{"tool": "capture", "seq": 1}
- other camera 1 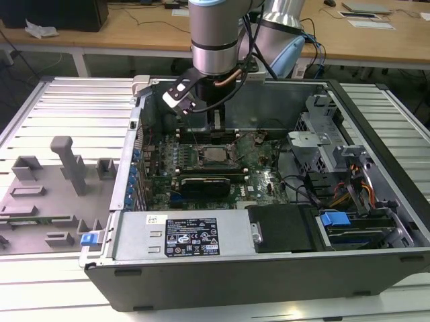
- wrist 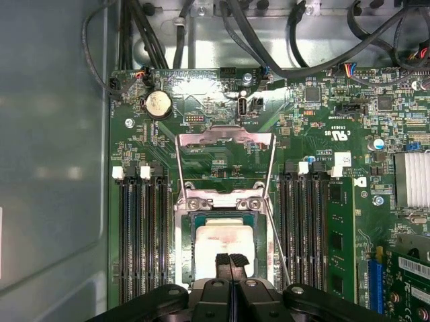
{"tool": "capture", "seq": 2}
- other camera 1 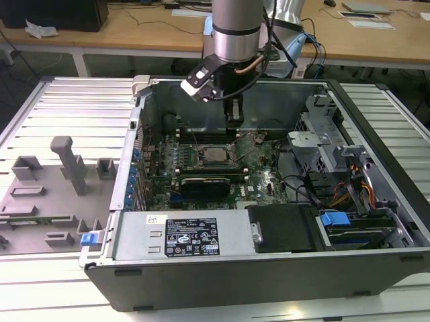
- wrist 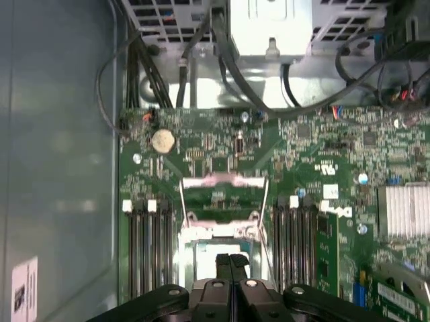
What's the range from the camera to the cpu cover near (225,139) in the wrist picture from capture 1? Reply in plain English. Roughly 8.2 in from the viewpoint.
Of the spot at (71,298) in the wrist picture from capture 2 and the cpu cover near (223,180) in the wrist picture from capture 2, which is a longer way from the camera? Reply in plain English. The cpu cover near (223,180) in the wrist picture from capture 2 is the farther one.
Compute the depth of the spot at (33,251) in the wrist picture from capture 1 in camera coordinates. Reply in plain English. It's about 5.0 in away.
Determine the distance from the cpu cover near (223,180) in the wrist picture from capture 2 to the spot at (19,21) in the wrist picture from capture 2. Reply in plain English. It comes to 6.6 in.
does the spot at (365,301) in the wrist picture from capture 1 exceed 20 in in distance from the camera no
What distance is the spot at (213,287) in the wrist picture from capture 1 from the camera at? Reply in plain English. 4.3 in.
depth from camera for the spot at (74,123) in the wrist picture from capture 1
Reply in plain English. Close to 6.5 in.
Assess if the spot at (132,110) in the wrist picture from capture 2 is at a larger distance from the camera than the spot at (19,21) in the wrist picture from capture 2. yes
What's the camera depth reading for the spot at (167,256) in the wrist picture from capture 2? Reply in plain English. Estimated at 9.0 in.
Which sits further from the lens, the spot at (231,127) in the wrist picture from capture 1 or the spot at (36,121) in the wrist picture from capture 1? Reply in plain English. That would be the spot at (231,127) in the wrist picture from capture 1.
